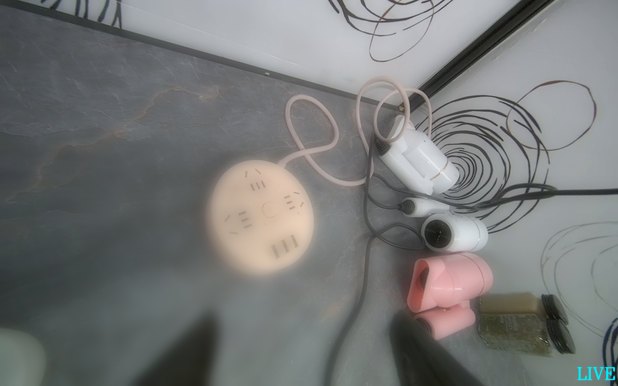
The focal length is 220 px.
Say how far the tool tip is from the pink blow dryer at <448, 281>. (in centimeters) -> 28.3 cm
